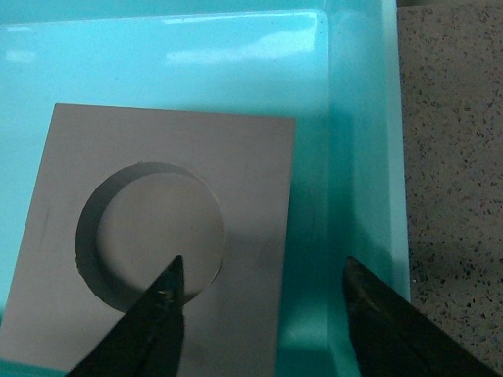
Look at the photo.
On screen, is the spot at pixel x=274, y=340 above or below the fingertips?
Below.

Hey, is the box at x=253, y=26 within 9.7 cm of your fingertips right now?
No.

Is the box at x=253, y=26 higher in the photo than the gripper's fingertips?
Yes.

